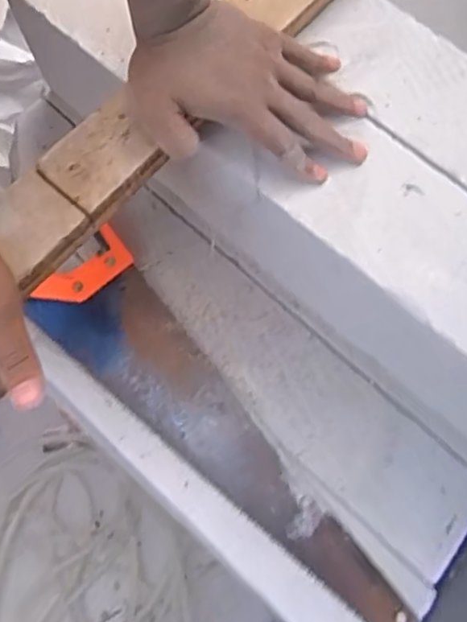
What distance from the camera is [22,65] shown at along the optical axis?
684 mm

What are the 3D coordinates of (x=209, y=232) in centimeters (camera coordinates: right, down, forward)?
(-2.4, -8.4, 63.3)

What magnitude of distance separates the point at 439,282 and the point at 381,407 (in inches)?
8.42

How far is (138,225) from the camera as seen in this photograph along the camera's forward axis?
25.22 inches

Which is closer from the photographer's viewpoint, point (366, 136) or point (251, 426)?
point (366, 136)

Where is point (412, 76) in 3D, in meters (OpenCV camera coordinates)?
(0.142, -0.184, 0.457)

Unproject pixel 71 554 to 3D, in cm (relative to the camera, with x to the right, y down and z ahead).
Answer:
(-22.4, 31.6, 96.5)

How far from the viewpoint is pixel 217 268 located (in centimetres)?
63.3

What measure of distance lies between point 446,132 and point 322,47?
0.384 feet

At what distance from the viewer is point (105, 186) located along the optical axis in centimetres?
40.2

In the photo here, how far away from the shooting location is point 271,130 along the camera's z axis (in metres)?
0.40

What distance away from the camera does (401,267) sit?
0.43 meters

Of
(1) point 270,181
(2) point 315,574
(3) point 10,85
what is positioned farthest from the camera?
(3) point 10,85

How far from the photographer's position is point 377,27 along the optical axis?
46.3 cm

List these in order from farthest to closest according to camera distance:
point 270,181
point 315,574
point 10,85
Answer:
point 10,85 > point 315,574 > point 270,181

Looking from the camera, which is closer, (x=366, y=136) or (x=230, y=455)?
(x=366, y=136)

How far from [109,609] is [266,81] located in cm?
79.3

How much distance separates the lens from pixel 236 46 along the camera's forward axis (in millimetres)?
386

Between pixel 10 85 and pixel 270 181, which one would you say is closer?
pixel 270 181

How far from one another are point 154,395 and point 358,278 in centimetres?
21.8

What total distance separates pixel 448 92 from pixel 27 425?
781 mm

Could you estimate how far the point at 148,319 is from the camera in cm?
61.4

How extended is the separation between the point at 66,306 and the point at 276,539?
275mm
